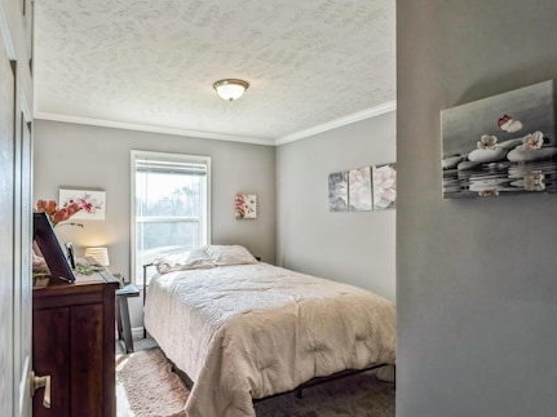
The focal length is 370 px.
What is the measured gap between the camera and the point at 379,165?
3.74m

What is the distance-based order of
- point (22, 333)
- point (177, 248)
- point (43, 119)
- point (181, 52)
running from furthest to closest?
1. point (177, 248)
2. point (43, 119)
3. point (181, 52)
4. point (22, 333)

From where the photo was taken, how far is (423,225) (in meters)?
1.47

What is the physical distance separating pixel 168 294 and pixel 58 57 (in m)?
2.06

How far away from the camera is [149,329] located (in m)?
3.65

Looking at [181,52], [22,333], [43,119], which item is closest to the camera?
[22,333]

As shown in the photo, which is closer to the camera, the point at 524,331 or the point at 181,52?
the point at 524,331

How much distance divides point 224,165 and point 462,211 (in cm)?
370

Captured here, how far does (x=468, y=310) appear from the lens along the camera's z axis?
4.34 ft

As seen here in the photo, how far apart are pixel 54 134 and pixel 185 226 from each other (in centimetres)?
176

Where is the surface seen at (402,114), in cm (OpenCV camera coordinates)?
(48, -37, 155)

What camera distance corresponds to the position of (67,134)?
3.68 metres

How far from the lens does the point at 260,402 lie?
8.08 ft

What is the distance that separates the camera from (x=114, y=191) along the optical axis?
3.91 m

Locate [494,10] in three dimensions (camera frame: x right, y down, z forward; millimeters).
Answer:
(662, -617, 1259)

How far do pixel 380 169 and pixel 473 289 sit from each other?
98.8 inches

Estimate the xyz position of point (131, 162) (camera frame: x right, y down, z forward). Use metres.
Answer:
(-1.67, -0.53, 4.02)

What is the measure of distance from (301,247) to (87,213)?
256 centimetres

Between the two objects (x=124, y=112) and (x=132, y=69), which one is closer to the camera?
(x=132, y=69)

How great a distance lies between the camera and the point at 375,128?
150 inches

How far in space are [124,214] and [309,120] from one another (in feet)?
7.56

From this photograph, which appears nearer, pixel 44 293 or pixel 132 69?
pixel 44 293

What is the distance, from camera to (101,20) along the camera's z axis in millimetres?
1856
